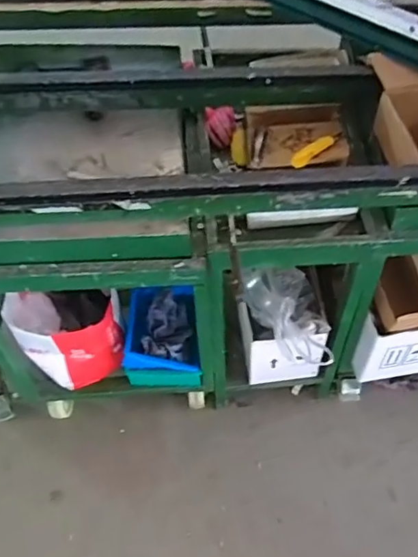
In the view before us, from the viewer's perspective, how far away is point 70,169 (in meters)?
1.27

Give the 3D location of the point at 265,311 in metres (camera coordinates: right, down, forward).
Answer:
(0.148, 0.091, 1.331)

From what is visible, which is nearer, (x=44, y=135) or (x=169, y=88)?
(x=169, y=88)

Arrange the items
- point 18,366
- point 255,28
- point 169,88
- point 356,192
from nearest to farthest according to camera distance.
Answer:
point 356,192, point 169,88, point 18,366, point 255,28

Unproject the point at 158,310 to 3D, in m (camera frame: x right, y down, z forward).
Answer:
(-0.138, 0.099, 1.466)

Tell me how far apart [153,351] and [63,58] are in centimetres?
79.7

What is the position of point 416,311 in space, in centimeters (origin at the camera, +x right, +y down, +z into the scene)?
(50.9, 8.3, 122.8)

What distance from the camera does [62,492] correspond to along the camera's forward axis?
4.758 ft

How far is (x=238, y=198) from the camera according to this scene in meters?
1.02

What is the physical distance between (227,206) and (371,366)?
2.155 ft

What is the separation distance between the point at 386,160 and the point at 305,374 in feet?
1.99

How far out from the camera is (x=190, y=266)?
1068mm

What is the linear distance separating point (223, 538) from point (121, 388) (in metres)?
0.53

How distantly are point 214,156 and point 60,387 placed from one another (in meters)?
0.74

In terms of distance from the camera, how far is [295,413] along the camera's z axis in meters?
1.55

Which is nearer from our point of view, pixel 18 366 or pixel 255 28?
pixel 18 366

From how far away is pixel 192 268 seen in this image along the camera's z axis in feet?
3.50

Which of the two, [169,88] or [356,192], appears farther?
[169,88]

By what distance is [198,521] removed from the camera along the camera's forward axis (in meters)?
1.41

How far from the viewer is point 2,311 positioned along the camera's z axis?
52.13 inches

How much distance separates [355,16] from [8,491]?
1.48 metres

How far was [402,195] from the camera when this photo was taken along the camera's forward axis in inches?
39.99

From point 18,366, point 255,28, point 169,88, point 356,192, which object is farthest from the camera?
point 255,28
